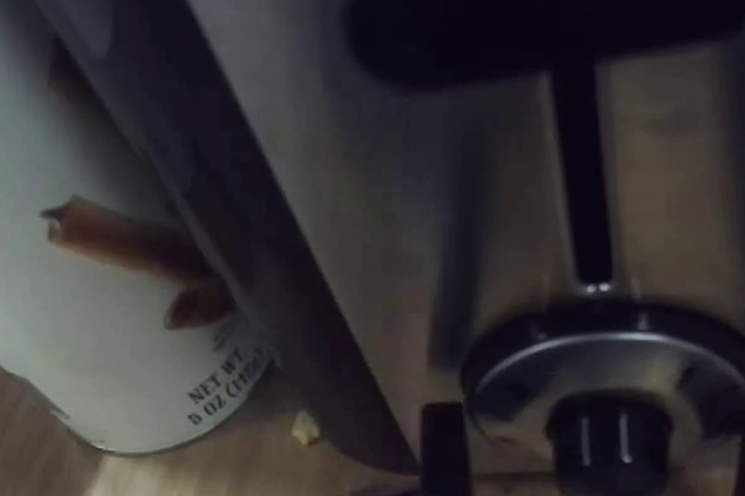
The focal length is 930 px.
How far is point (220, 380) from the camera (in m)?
0.224
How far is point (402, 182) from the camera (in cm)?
12.3
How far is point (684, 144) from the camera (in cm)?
11.5
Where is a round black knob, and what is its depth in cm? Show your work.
Position in the image: (609, 430)
Edges: (553, 449), (668, 449)
Span in pixels = 668 − 553 = 115 px
Real span ≈ 1.9 cm
Distance from the camera = focal length × real span ÷ span in pixels = 930 × 1.9 ÷ 115 = 15.4 cm
